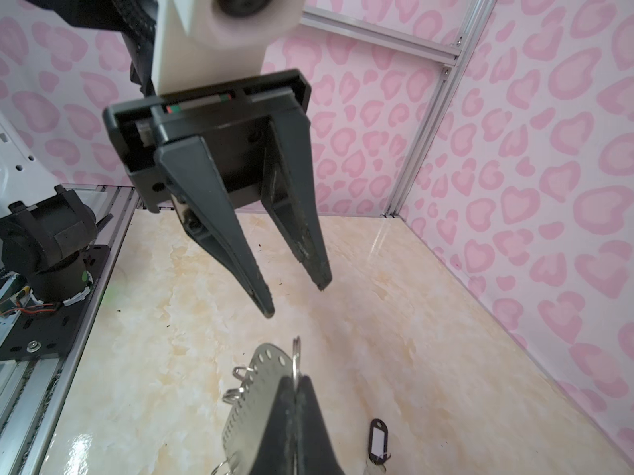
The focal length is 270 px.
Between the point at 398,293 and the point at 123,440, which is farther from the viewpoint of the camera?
the point at 398,293

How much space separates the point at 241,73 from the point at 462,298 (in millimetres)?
620

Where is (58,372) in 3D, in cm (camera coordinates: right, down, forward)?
(-31.1, 15.2, 29.5)

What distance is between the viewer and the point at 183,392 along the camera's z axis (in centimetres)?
31.6

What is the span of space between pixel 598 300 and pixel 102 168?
0.976m

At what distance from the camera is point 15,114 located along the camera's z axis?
478 mm

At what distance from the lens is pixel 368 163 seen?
789mm

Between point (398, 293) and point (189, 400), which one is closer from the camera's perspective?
point (189, 400)

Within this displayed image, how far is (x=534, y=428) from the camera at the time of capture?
0.410 m

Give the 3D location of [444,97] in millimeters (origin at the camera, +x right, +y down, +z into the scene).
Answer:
(319, -333, 715)

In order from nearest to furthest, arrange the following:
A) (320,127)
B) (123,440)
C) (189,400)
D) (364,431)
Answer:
1. (123,440)
2. (189,400)
3. (364,431)
4. (320,127)

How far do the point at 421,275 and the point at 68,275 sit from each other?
0.642m

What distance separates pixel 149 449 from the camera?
266 millimetres

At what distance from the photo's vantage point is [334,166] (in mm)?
762

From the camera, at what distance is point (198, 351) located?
35.8cm

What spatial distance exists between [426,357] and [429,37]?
2.146ft

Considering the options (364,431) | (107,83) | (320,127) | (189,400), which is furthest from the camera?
(320,127)

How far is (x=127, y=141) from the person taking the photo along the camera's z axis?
0.116 meters

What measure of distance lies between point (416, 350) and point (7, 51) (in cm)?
86.3

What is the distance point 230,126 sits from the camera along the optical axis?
121 mm

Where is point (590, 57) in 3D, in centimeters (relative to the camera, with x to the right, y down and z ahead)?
(44.6, -27.8, 48.5)

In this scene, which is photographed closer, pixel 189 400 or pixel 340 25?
pixel 189 400

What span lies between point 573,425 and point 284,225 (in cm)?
55.2
